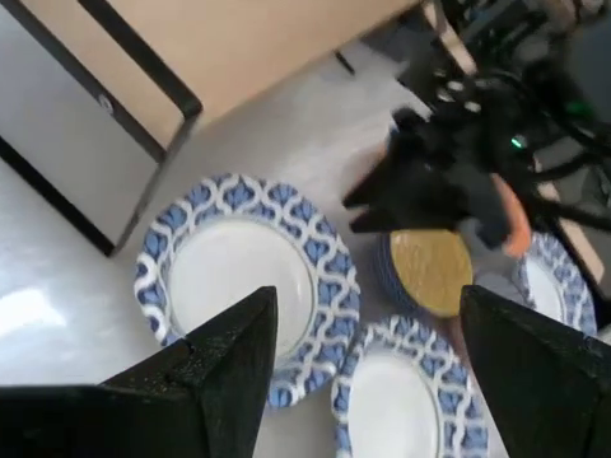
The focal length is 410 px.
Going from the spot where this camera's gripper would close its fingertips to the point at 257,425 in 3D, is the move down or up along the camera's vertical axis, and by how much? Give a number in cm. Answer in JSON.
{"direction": "down", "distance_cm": 2.2}

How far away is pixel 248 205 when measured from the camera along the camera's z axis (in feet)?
1.216

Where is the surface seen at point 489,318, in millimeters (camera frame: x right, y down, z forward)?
(40, 20, 87)

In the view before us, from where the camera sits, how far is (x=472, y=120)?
27.7cm

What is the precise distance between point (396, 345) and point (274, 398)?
0.155 m

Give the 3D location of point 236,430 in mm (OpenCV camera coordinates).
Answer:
(-13, 37, 75)

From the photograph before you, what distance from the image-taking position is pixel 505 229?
0.251 meters

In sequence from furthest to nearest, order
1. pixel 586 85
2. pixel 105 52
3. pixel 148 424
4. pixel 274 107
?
pixel 274 107
pixel 586 85
pixel 105 52
pixel 148 424

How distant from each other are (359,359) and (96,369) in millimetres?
198

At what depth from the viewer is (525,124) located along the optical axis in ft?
0.876

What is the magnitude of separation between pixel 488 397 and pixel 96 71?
207 millimetres

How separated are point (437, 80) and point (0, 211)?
0.304m

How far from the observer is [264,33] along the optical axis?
0.892 ft

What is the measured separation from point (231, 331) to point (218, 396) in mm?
14

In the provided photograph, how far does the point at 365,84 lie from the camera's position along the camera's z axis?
581mm

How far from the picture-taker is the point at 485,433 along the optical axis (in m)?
0.388

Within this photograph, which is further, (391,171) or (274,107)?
(274,107)

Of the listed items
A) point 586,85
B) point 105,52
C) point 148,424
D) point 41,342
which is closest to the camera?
point 148,424

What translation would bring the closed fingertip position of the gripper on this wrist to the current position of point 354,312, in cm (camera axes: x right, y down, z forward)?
(2.6, 5.3, 25.2)

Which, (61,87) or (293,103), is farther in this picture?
(293,103)

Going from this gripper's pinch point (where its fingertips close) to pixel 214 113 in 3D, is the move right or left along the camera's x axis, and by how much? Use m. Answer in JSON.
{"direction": "left", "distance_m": 0.065}

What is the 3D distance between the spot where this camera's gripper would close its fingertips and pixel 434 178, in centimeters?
19.8

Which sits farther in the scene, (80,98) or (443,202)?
(80,98)

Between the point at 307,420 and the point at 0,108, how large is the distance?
0.329 meters

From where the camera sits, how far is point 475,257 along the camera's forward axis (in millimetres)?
495

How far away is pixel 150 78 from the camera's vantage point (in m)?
0.179

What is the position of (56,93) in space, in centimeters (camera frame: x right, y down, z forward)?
(-19.4, -10.6, 33.4)
